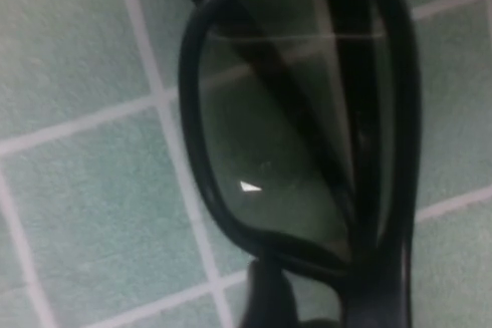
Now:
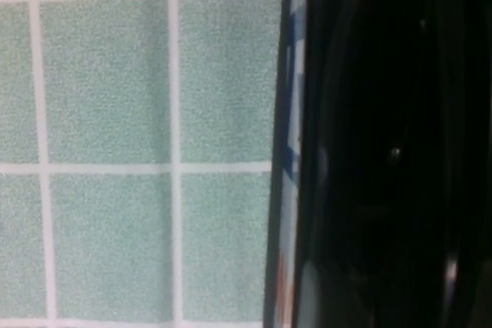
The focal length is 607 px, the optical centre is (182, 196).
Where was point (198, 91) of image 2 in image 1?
out of view
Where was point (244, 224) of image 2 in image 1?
out of view
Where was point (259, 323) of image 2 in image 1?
out of view
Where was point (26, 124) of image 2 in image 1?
out of view
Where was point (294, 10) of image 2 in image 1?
out of view
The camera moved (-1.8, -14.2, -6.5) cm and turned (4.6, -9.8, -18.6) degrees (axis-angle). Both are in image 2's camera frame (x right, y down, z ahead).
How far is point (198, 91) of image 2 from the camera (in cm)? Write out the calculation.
Same point in image 1: out of view, so can't triangulate
Depth by eye ≈ 17.0 cm
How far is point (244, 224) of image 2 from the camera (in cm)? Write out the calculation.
Same point in image 1: out of view, so can't triangulate
Depth by eye ≈ 17.6 cm
